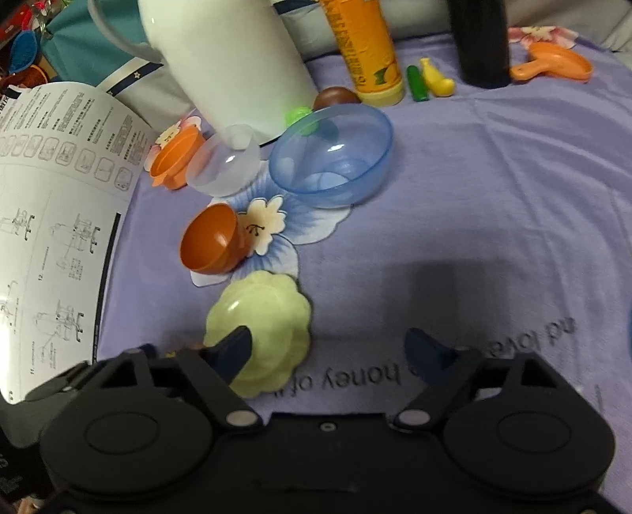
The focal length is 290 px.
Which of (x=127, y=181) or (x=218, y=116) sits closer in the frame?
(x=218, y=116)

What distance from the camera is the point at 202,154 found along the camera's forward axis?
0.313 meters

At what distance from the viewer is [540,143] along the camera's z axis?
195 millimetres

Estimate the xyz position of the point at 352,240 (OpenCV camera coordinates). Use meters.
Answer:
(0.019, -0.015, 0.223)

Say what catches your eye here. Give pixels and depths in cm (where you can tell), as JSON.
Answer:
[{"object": "black cylinder", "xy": [478, 40], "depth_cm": 20.4}, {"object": "white jug", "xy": [225, 59], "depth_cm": 23.3}, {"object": "printed instruction sheet", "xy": [51, 205]}, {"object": "orange scoop", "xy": [557, 63]}, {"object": "orange bottle", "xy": [363, 43], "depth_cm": 21.7}]

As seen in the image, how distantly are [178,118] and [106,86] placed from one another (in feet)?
0.632

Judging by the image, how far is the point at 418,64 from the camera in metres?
0.302

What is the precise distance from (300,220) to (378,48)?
0.603ft

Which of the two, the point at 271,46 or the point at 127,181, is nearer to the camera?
the point at 271,46

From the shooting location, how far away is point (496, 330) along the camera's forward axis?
0.155 meters

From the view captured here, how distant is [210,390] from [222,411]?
10 millimetres

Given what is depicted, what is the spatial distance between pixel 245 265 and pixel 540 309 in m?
0.233

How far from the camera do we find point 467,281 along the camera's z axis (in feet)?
0.578

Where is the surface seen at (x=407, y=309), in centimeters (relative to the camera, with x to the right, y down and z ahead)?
(5.2, 3.1, 18.3)

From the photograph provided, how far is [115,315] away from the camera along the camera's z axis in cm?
29.5

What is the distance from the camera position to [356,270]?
0.210 metres

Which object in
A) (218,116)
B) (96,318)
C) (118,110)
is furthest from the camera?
(118,110)

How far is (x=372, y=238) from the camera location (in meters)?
0.218
